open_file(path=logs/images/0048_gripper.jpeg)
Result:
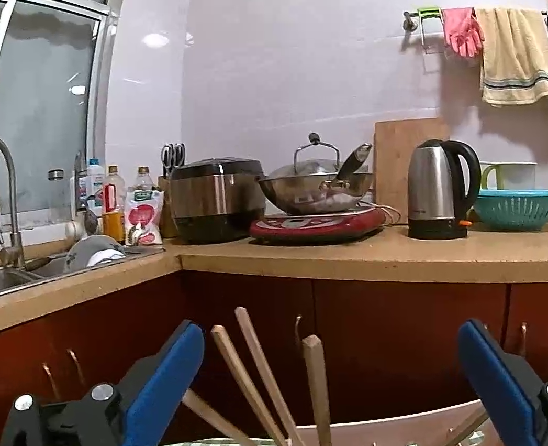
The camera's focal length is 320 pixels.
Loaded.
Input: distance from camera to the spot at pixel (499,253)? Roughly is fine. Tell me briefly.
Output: Around 19 in.
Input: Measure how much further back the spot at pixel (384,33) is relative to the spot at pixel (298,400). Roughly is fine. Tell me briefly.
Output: That's about 13 in.
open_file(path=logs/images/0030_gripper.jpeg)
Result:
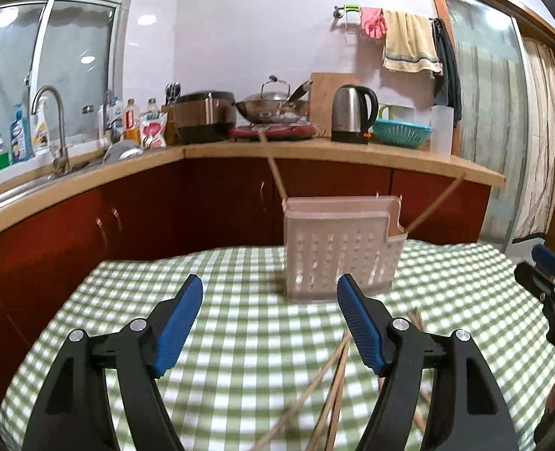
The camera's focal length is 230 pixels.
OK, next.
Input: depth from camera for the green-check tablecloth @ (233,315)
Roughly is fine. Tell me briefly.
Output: The camera is 12 in from the green-check tablecloth @ (233,315).
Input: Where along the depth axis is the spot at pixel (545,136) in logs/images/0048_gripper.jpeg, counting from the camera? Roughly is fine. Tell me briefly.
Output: It's roughly 30 in from the lens.
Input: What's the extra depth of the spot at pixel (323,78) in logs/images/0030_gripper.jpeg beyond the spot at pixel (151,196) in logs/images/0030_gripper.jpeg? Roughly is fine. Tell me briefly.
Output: 12 in more distance.
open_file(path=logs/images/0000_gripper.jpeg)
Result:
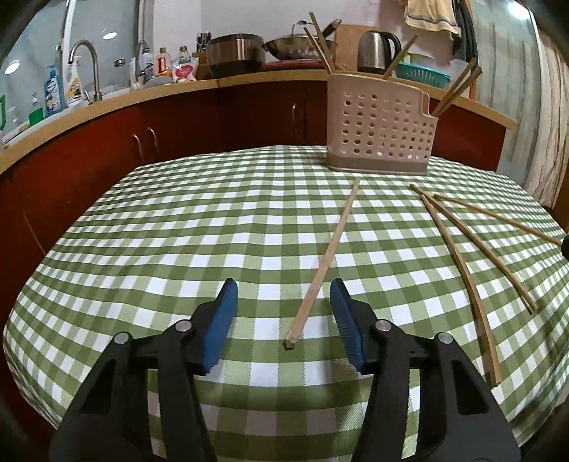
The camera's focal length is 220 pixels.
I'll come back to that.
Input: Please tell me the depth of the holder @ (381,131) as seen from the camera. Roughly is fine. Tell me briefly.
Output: Its depth is about 11 in.
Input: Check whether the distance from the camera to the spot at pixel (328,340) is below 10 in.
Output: yes
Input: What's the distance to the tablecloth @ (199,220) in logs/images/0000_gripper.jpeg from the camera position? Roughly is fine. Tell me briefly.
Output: About 9 in from the camera.
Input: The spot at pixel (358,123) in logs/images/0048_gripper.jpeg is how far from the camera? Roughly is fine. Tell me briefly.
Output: I'd estimate 43 in.
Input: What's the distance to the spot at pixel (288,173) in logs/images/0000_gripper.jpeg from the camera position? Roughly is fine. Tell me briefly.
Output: Its depth is about 12 in.
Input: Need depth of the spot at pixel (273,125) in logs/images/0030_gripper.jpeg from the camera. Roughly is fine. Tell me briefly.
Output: Around 33 in.
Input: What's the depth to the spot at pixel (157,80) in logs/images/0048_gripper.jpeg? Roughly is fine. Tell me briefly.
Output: The camera is 55 in from the spot at pixel (157,80) in logs/images/0048_gripper.jpeg.
